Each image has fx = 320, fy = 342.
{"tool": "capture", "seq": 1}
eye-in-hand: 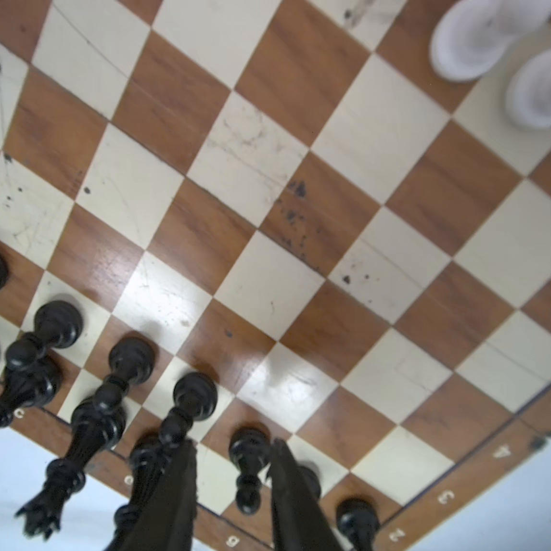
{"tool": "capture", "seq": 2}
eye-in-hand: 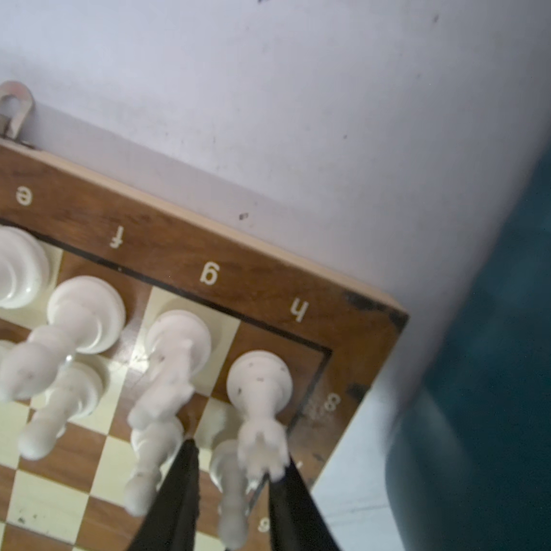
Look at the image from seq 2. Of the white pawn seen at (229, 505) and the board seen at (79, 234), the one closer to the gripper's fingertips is the white pawn.
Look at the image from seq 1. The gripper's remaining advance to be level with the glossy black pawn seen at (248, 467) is 9 mm.
